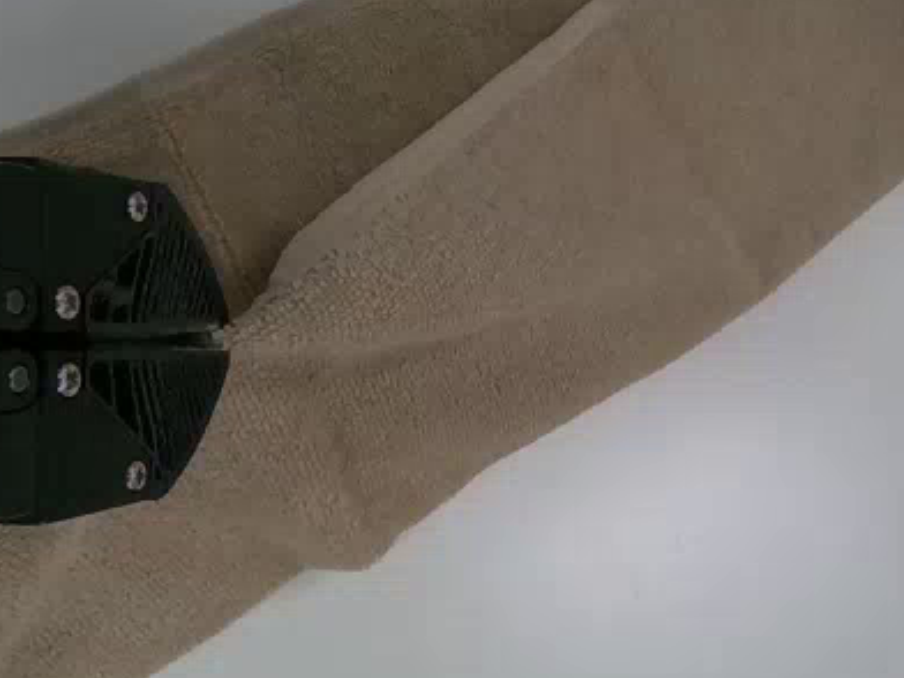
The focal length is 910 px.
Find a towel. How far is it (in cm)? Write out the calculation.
Pixel: (485, 178)
Edge pixels: (202, 48), (474, 476)
Span in pixels = √((474 - 202)² + (476 - 48)²) = 507 px
True span ≈ 17.7 cm
Distance = focal length × true span / span in pixels = 910 × 17.7 / 507 = 31.8 cm
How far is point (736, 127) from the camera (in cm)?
37.7
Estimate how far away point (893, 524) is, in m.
0.50
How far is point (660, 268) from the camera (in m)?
0.37
